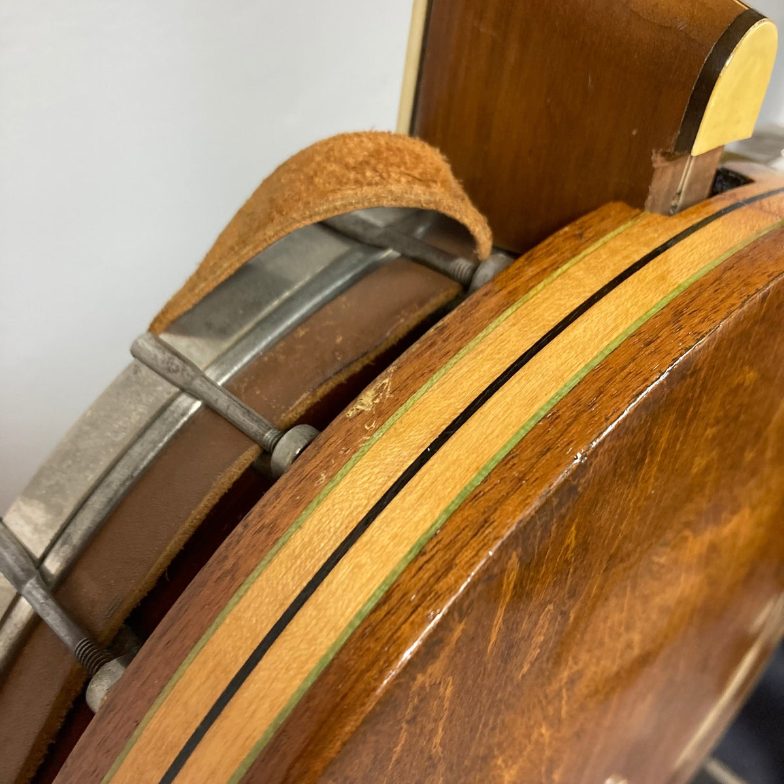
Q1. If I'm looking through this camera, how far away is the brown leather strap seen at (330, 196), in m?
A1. 0.291 metres

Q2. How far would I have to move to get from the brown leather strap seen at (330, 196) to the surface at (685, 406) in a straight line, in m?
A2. 0.109 metres

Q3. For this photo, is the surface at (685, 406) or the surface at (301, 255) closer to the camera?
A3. the surface at (685, 406)

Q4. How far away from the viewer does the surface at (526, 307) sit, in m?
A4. 0.280 metres

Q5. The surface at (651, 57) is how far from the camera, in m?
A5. 0.291 metres

